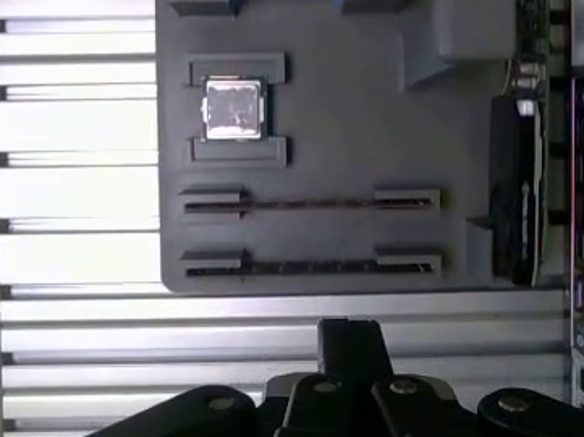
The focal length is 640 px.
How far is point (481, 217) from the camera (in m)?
0.366
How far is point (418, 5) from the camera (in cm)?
37.0
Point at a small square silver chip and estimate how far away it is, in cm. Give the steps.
Pixel: (233, 102)
Opposite edges: (233, 78), (233, 140)
Apparent size = 140 − 78 = 62 px
Actual size ≈ 3.4 cm
Depth = focal length × actual size ÷ apparent size = 640 × 3.4 ÷ 62 = 35.1 cm
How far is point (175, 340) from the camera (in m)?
0.377
